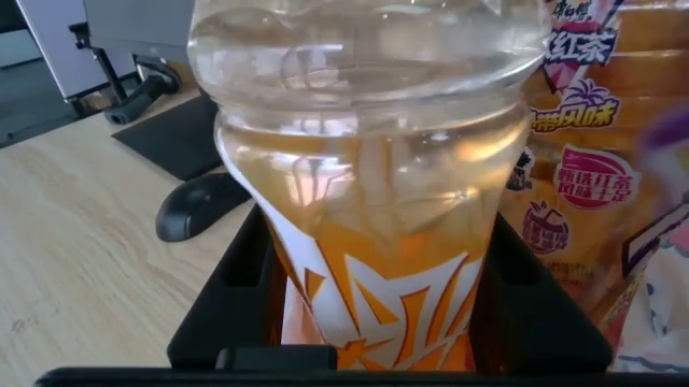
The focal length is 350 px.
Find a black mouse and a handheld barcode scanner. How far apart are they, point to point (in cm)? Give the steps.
Black mouse: at (199, 202), depth ≈ 29.8 cm
Handheld barcode scanner: at (539, 345), depth ≈ 6.5 cm
Offset across the image ≈ 15.9 cm
Depth offset = 29.8 - 6.5 = 23.3 cm
Total distance = √(offset across the image² + depth offset²) = √(15.9² + 23.3²) = 28.2 cm
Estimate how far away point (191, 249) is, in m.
0.288
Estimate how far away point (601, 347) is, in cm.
6.4
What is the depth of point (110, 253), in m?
0.303
